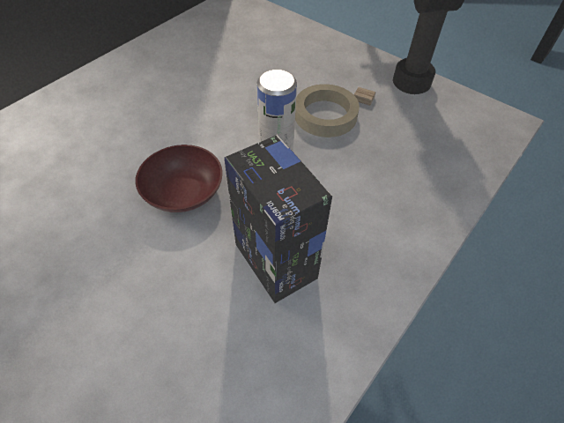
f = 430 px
Q: How much farther into the scene does the block near x=365, y=95 lie than the bowl near x=179, y=178? Use a full sentence.
A: The depth of the block near x=365, y=95 minus the depth of the bowl near x=179, y=178 comes out to 4.2 inches.
Q: Find the depth of the surface at x=427, y=169. Use a full sentence.
A: In camera coordinates, the surface at x=427, y=169 has a depth of 25.7 inches.
Q: For this image, determine the depth of the can near x=277, y=106. Use a full sentence.
A: From the viewpoint of this photo, the can near x=277, y=106 is 22.2 inches away.
Q: Which of the surface at x=68, y=232 and the surface at x=451, y=397 is at the greater distance from the camera? Use a full sentence.
A: Ranking the surface at x=68, y=232 and the surface at x=451, y=397 by depth, the farther comes out as the surface at x=451, y=397.
Q: Which is closer to where the photo was taken from, the surface at x=165, y=172 or the surface at x=196, y=106? Use a full sentence.
A: Between the surface at x=165, y=172 and the surface at x=196, y=106, the one closer to the camera is the surface at x=165, y=172.
Q: distance camera the surface at x=289, y=104
Use a full sentence.
A: From the lens, the surface at x=289, y=104 is about 22.4 inches away.
